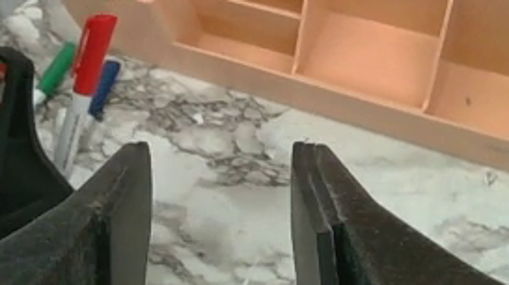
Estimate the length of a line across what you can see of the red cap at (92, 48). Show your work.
True span ≈ 4.2 cm
Edges: (78, 93), (103, 15)
Span in the image = √((103 - 78)² + (93 - 15)²) = 82 px
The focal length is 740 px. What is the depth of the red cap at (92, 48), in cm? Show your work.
Depth = focal length · true span / span in the image = 740 · 4.2 / 82 = 37.9 cm
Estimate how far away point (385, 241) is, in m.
0.093
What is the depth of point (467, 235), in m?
0.413
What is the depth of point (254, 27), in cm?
46.4
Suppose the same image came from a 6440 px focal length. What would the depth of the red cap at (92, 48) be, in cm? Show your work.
Depth = focal length · true span / span in the image = 6440 · 4.2 / 82 = 329.9 cm
